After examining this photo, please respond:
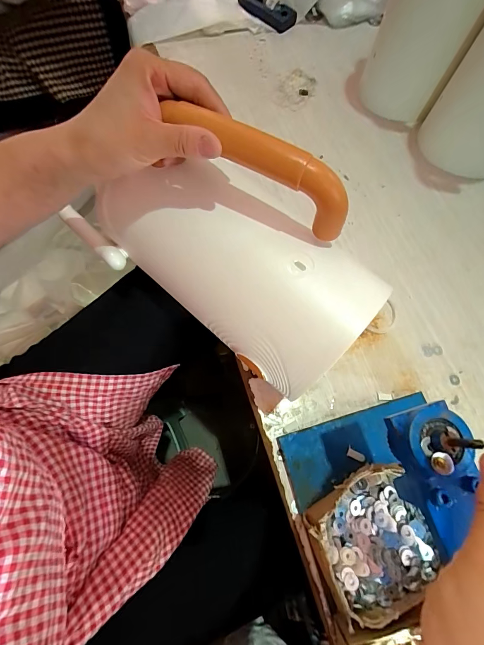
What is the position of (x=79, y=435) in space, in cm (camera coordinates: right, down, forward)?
(-21.0, 14.5, 43.3)

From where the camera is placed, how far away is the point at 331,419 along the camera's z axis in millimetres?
424

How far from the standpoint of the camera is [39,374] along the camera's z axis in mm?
428

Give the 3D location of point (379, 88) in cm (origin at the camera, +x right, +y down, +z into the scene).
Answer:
(24.5, -41.7, 54.5)

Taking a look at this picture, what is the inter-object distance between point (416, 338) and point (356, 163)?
1.037ft

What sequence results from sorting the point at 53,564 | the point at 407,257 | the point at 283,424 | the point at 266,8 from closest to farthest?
the point at 53,564, the point at 283,424, the point at 407,257, the point at 266,8

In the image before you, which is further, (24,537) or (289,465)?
(289,465)

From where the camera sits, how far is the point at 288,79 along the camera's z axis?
611mm

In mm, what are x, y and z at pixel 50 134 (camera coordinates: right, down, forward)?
(-149, -147, 248)

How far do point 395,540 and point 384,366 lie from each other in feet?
0.654

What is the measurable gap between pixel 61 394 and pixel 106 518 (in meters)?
0.161

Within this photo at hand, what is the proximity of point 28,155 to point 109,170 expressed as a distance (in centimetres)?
6.7

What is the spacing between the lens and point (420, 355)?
0.456m

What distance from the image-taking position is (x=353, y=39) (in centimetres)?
62.5

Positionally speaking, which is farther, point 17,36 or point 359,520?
point 17,36

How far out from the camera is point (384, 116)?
0.578 metres

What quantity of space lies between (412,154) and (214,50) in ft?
1.608

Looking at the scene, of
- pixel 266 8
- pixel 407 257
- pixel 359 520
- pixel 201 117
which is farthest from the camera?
pixel 266 8

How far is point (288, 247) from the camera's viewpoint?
270 millimetres

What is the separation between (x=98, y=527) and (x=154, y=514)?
0.270 feet

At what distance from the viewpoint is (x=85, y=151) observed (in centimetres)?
24.5

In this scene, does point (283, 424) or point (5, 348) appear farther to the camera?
point (5, 348)

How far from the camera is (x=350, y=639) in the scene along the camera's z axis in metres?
0.308
